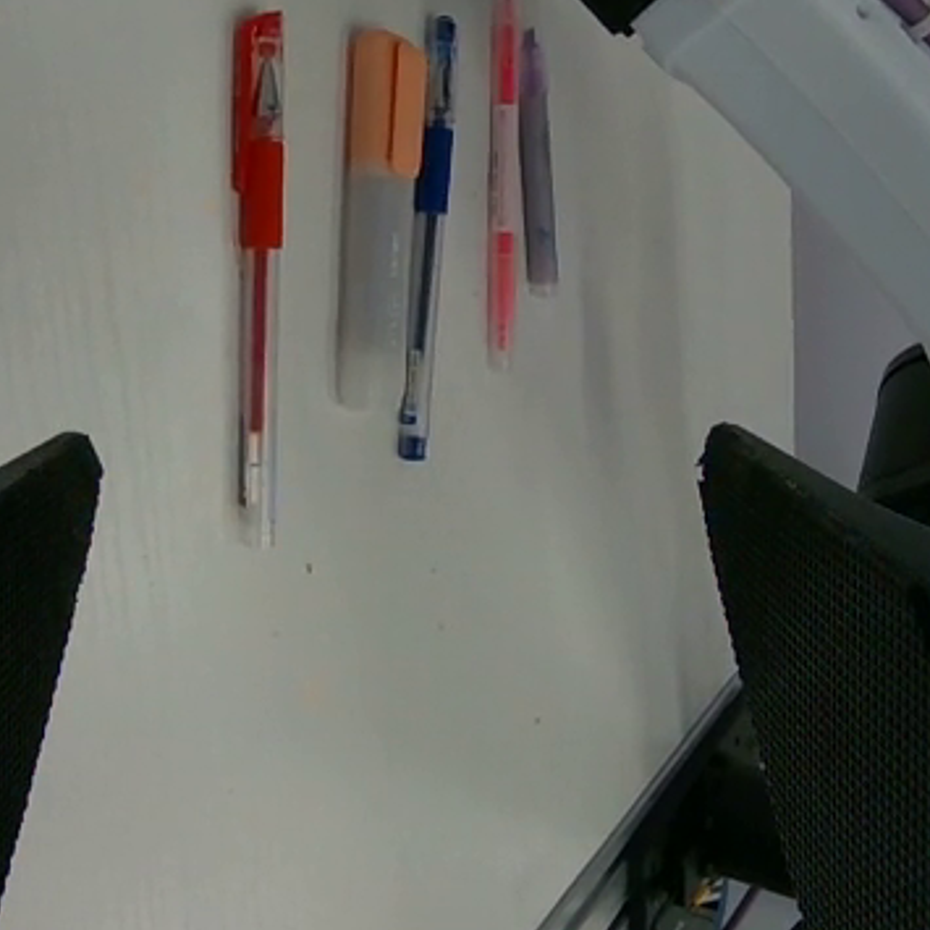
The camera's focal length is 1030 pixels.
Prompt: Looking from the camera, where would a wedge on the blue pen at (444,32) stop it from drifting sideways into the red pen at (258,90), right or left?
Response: Left.

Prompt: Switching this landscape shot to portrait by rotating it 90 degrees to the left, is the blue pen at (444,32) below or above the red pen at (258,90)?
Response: Above.

